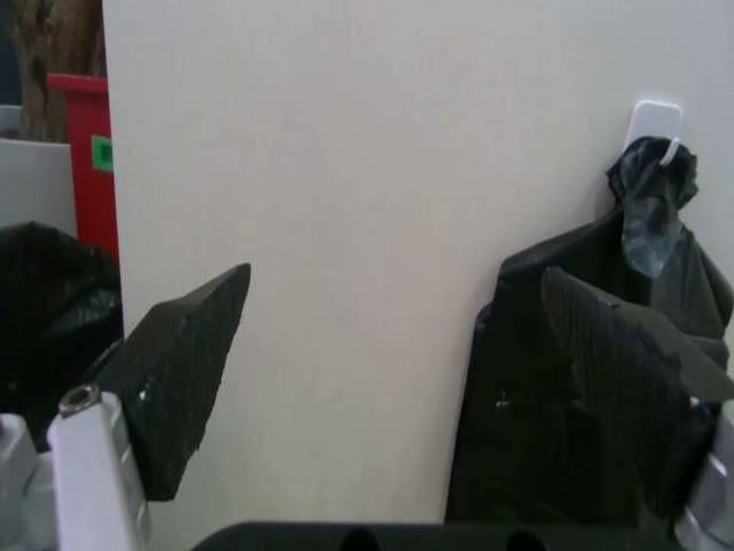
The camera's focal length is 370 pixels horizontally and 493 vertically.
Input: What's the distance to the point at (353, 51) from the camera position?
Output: approx. 40.5 cm
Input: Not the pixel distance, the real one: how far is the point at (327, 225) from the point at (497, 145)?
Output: approx. 20.8 cm
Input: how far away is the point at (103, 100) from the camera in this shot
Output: approx. 56.4 cm
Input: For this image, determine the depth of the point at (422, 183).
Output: approx. 43.4 cm
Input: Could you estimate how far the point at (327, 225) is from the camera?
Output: approx. 45.2 cm
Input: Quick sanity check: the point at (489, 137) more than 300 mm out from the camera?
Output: yes
